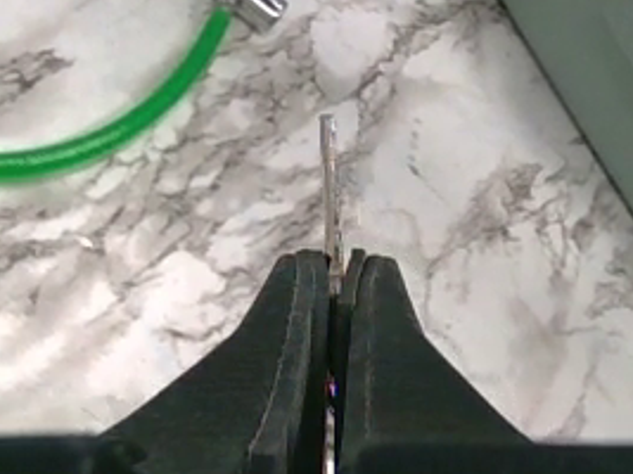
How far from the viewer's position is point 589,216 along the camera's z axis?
1.993ft

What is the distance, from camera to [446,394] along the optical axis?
0.089 metres

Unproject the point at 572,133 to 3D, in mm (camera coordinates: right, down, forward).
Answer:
(176, -71, 626)

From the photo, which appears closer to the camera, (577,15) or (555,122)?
(577,15)

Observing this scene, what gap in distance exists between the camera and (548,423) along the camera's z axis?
53.1cm

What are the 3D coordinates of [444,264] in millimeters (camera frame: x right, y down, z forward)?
(73, 15, 525)

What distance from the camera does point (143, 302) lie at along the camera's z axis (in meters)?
0.420

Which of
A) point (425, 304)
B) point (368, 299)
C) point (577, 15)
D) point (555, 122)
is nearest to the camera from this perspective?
point (368, 299)

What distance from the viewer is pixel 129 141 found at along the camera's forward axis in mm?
429

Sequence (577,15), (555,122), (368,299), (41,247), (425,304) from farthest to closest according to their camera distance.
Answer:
1. (555,122)
2. (577,15)
3. (425,304)
4. (41,247)
5. (368,299)

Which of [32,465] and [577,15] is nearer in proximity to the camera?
[32,465]

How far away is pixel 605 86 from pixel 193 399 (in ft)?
1.807

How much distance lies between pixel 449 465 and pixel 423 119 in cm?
52.7

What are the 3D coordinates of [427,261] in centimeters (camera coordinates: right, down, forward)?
(6.3, 1.3, 51.9)

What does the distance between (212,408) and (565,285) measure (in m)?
0.516

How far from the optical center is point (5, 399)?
378 millimetres

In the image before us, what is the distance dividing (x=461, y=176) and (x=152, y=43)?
200 millimetres

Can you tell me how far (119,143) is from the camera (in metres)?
0.425

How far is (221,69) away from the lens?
1.586ft

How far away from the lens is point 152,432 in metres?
0.080

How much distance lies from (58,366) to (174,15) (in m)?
0.189

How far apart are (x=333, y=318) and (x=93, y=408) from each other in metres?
0.290
